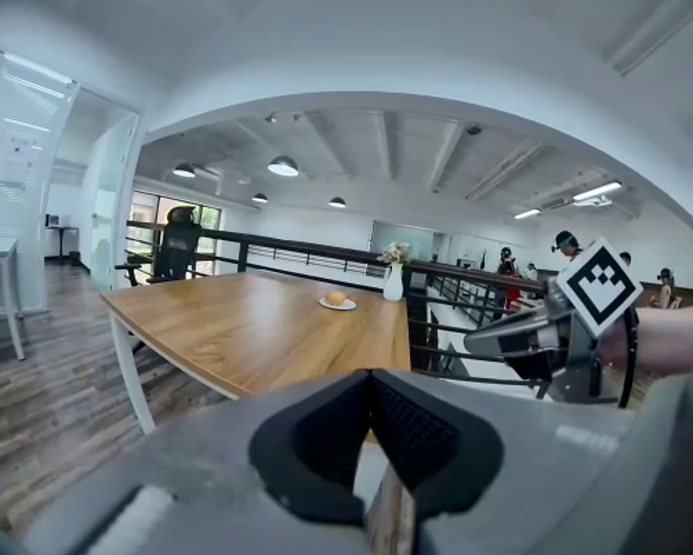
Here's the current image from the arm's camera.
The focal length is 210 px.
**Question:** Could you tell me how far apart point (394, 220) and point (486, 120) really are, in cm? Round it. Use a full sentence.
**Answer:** From point (394, 220) to point (486, 120) it is 468 cm.

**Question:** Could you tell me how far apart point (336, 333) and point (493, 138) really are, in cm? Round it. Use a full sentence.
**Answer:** From point (336, 333) to point (493, 138) it is 442 cm.

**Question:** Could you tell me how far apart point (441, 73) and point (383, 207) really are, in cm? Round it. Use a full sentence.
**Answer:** From point (441, 73) to point (383, 207) it is 484 cm.

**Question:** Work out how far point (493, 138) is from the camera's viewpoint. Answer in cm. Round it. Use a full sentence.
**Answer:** Point (493, 138) appears at a camera distance of 282 cm.

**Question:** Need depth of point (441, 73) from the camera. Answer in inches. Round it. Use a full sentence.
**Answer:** Measured from the camera, point (441, 73) is 40 in away.

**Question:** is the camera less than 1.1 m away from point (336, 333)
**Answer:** Yes.

